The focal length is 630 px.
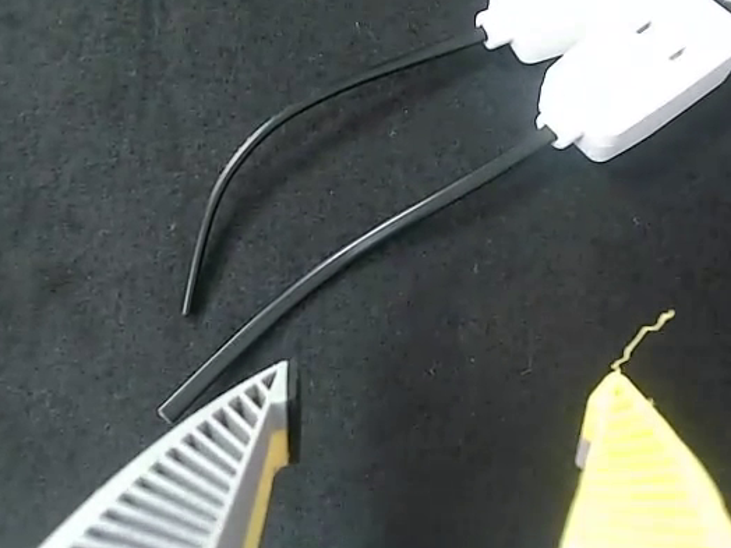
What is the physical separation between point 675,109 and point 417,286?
0.282 feet

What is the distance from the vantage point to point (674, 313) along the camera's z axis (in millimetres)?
173

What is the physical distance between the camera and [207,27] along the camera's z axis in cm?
22.0

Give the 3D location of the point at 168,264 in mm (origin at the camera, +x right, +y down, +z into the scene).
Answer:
(-60, -3, 188)

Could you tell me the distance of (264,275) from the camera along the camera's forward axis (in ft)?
0.606

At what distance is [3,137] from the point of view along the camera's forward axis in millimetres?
210

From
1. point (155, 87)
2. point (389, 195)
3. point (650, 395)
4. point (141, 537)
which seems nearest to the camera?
point (141, 537)

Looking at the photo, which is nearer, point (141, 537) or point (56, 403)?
point (141, 537)

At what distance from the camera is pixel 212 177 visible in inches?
7.81

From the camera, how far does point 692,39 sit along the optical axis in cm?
17.9

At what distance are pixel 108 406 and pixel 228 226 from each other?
0.062 meters

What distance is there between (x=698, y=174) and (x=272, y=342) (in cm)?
13.0

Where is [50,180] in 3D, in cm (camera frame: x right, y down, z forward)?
(-10.2, -3.0, 20.2)

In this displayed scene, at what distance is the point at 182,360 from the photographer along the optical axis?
0.581 ft

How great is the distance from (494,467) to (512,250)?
0.197 ft

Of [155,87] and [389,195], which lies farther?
[155,87]

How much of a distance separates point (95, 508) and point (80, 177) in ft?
0.464

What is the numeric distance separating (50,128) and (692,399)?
0.686 ft

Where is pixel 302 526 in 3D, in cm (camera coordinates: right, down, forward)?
(-1.6, 6.4, 15.9)

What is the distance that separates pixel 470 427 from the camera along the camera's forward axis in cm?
16.6

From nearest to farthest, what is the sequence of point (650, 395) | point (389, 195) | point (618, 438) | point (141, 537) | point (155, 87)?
point (141, 537)
point (618, 438)
point (650, 395)
point (389, 195)
point (155, 87)

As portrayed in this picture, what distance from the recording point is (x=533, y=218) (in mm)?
186

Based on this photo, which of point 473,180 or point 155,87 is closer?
point 473,180
